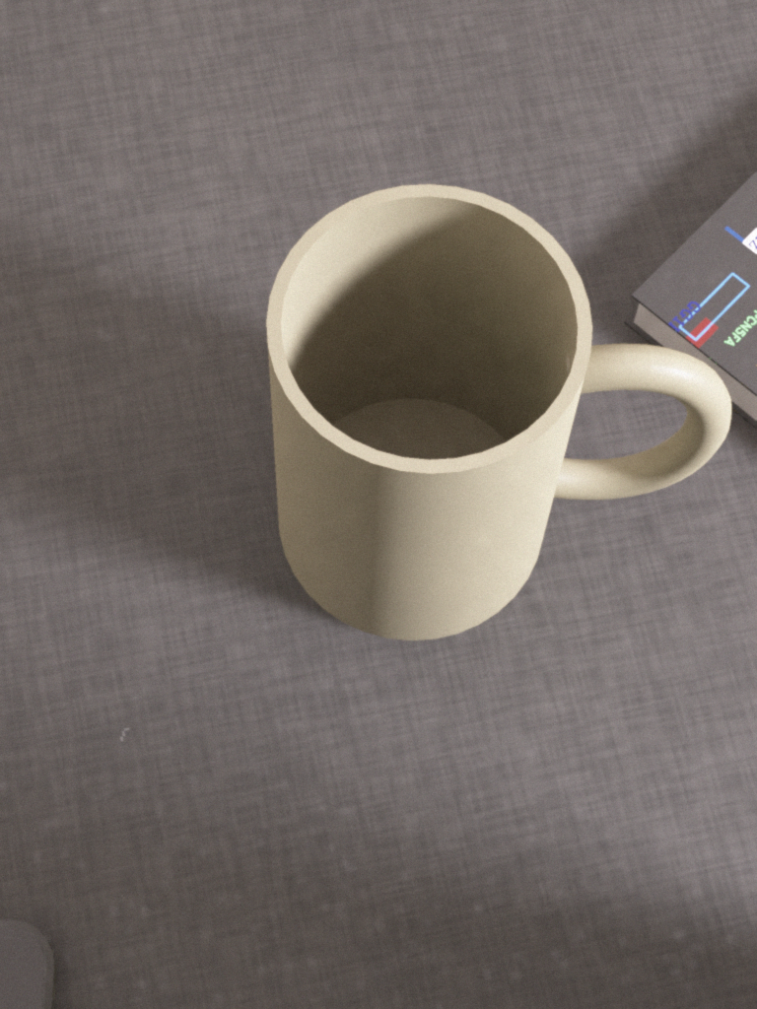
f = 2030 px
Comparing the spot at <515, 454> and the mug at <446, 375>, the smaller distance from the camera belongs to the spot at <515, 454>.
The distance from the camera to the spot at <746, 236> comes out to 53.0 centimeters.
The spot at <138, 349> lies at roughly 53.1 centimeters from the camera.
